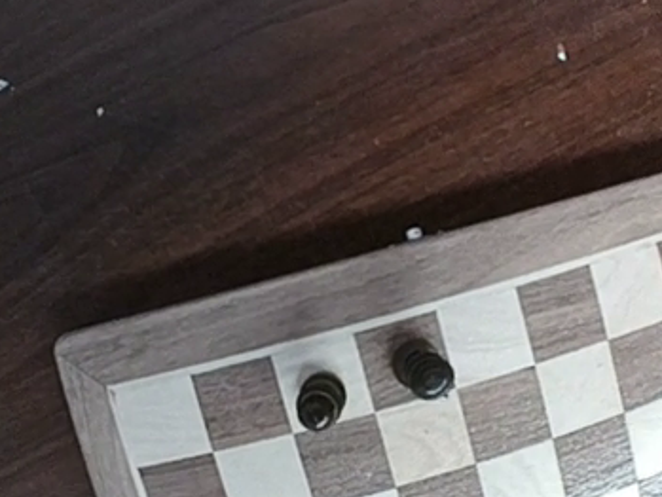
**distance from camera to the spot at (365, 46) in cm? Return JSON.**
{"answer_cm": 25.8}

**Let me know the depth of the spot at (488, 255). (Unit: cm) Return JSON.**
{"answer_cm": 22.8}

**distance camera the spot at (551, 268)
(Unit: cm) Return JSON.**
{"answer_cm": 22.7}

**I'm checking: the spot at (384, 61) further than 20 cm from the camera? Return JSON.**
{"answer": true}

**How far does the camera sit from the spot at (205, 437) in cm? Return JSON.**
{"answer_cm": 22.5}

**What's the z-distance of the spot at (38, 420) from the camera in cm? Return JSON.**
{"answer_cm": 25.1}

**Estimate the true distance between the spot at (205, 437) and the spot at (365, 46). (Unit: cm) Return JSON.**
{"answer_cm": 16.8}

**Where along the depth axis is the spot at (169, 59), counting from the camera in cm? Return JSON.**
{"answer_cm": 25.9}

